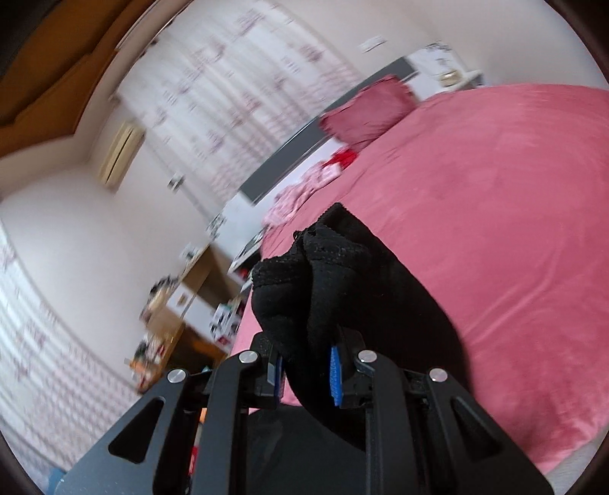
i need the depth for the point at (391, 69)
Give it in meters. Leave out the unit. 1.29
Quick check: how far is the point at (316, 116) from the point at (479, 390) (meters)? Leave out the unit. 1.84
Camera-to-point at (479, 390) range (meters)? Leave out the unit. 0.20
Is the point at (290, 117) farther from the camera than the point at (485, 255), or is it the other way around? point at (290, 117)
